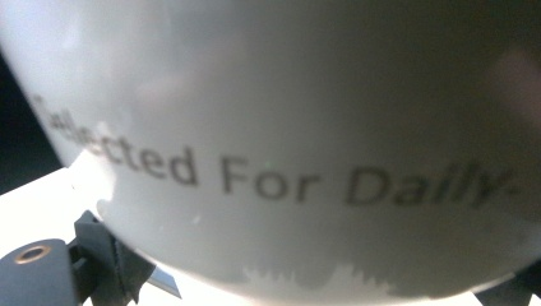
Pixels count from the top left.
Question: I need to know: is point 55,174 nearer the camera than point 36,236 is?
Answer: no

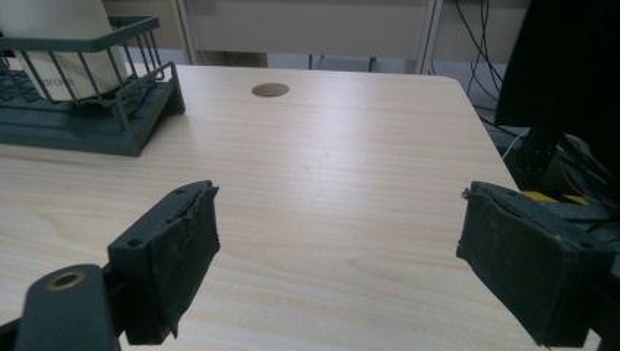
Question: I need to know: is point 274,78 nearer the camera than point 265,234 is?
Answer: no

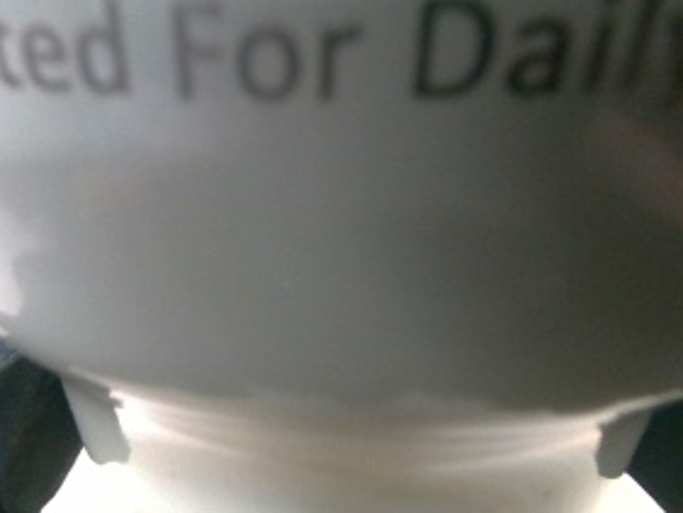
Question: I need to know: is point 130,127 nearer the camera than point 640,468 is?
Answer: yes

